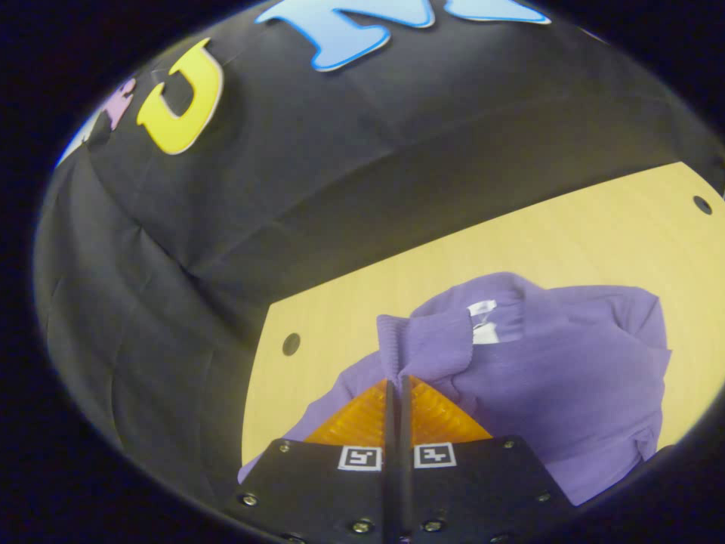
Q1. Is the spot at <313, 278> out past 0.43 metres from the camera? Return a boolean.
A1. true

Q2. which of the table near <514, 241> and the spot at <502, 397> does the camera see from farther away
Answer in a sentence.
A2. Checking the table near <514, 241> against the spot at <502, 397>, the farther from the camera turns out to be the table near <514, 241>.

